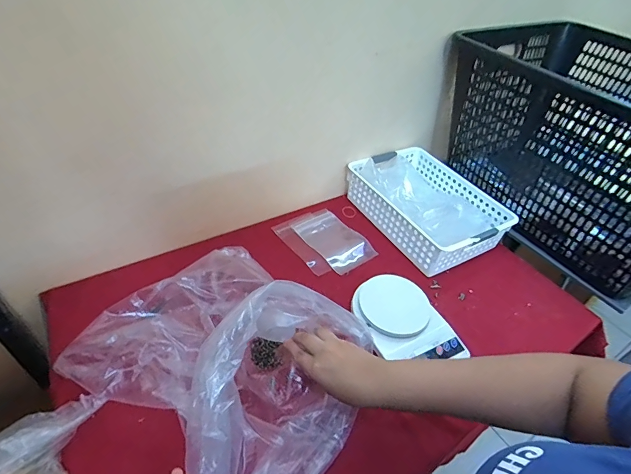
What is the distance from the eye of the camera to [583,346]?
680 mm

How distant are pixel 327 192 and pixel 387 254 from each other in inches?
9.05

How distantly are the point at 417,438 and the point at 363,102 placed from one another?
2.021 ft

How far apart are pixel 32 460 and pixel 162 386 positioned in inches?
5.28

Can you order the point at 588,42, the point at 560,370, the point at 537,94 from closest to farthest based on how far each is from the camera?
the point at 560,370 < the point at 537,94 < the point at 588,42

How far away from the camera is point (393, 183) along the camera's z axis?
795 millimetres

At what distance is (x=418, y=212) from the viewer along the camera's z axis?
69.3cm

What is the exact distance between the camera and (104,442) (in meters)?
0.440

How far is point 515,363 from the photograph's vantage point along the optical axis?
0.417 metres

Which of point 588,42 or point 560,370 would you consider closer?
point 560,370

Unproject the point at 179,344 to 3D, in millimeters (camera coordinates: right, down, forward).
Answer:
(-175, 139, 484)

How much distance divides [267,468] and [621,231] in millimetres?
650

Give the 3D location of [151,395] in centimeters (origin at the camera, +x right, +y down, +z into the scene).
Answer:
(-19.2, 18.5, 43.9)

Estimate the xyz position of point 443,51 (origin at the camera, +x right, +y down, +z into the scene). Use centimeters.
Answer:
(25.8, -37.4, 75.8)

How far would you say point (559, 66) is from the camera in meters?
1.000

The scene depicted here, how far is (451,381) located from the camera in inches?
16.52

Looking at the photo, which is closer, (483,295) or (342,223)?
(483,295)

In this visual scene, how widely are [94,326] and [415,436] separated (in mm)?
446

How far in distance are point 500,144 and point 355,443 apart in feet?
2.078

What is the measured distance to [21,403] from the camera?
64.8cm

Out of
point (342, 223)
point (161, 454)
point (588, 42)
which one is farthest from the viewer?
point (588, 42)

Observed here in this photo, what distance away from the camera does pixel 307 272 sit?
26.74 inches

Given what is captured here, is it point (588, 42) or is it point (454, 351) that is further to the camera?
point (588, 42)
